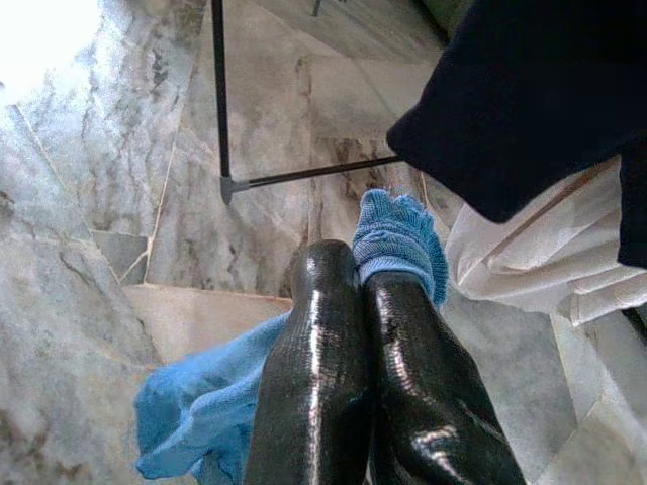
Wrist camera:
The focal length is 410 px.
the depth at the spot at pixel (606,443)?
around 888 millimetres
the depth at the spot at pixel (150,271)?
around 736 millimetres
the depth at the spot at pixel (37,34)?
around 893 millimetres
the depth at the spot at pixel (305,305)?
around 70 millimetres
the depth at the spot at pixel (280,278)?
around 806 millimetres
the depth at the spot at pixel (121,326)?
around 680 millimetres
